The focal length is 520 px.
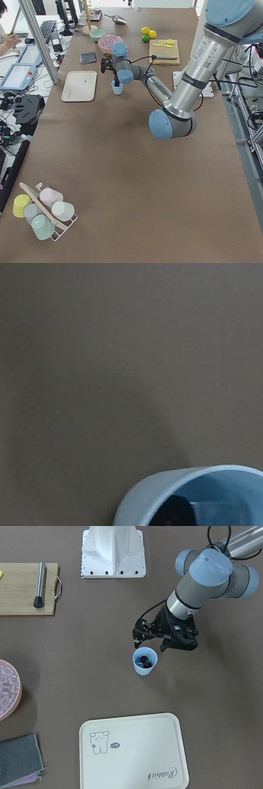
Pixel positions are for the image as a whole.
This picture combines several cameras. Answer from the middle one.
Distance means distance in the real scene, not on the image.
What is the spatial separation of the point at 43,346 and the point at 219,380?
0.312 ft

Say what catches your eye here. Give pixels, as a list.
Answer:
- small clear ice cube (224, 522)

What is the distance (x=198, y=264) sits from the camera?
0.286 metres

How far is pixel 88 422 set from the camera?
0.270 meters

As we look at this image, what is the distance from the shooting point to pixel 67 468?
26.7 centimetres

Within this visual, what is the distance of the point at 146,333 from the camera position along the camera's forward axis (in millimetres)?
278

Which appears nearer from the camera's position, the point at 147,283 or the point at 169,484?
the point at 169,484

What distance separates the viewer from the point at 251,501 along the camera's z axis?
23.9 cm

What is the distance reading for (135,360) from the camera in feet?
0.907

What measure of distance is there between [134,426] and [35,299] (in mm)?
81

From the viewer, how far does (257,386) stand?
29.1 cm

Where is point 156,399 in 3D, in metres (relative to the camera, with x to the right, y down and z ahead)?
(0.013, 0.003, 0.278)

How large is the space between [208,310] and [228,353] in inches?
1.04

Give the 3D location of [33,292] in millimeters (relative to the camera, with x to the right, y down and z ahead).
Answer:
(-48, -51, 267)

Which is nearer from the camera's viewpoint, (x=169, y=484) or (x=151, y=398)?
(x=169, y=484)

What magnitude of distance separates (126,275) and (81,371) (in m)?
0.056

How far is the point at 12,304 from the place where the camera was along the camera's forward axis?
26.4 cm
